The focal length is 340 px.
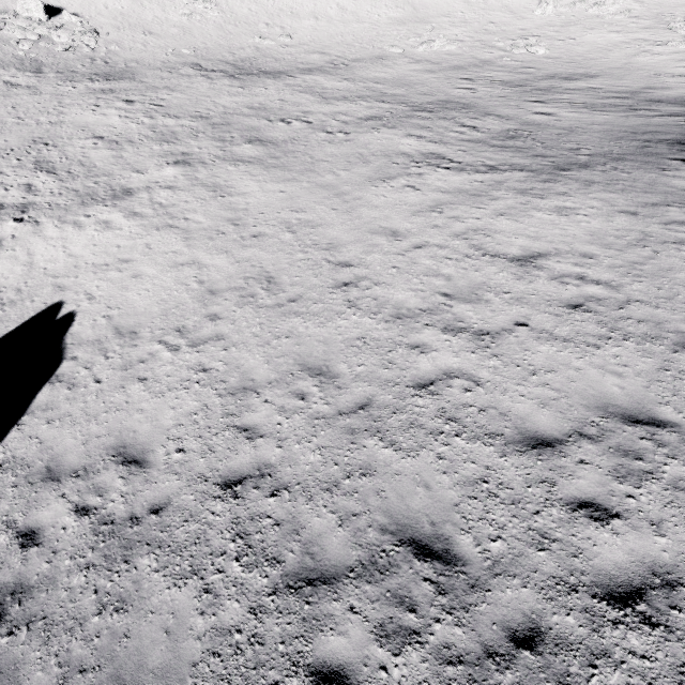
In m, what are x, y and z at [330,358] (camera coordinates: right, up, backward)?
(-0.29, -0.37, -8.15)

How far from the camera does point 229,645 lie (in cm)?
461

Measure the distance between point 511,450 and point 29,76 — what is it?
3850 cm

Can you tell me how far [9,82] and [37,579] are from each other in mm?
34016

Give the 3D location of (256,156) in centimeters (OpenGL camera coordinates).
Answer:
(-417, 898, -1656)

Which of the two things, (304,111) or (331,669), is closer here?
(331,669)

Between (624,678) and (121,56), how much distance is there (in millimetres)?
43515

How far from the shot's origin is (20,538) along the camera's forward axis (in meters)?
6.16

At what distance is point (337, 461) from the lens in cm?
629

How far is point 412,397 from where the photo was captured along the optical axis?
23.1 ft

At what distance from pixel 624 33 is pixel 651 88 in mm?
13936

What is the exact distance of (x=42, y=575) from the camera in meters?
5.67

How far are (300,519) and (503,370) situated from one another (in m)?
4.88

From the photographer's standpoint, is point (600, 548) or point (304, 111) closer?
point (600, 548)

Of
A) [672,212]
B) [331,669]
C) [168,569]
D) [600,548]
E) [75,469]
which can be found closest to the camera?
[331,669]

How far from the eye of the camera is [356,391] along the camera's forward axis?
24.3ft

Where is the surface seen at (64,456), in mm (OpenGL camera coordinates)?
(-5870, -2409, -7238)

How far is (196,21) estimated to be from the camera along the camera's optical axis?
111 feet

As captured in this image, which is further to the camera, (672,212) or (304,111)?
(304,111)

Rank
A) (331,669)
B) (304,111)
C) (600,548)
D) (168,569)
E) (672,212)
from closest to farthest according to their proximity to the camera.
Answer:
(331,669) < (600,548) < (168,569) < (672,212) < (304,111)

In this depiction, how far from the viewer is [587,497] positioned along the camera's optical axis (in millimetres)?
5172

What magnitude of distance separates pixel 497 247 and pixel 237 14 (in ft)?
140

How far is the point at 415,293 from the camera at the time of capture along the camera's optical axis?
9211 mm
